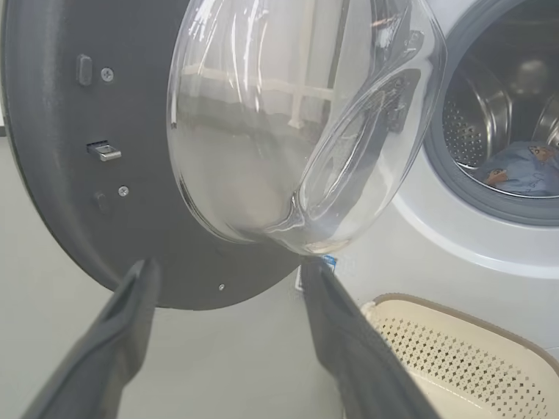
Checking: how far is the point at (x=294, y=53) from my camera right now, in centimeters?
26 cm
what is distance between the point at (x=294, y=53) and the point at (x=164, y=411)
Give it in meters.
0.52 m
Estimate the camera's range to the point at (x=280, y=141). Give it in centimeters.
28 cm
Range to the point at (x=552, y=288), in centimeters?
54 cm
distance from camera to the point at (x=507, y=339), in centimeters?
57 cm
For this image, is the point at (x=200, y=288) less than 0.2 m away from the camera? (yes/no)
no
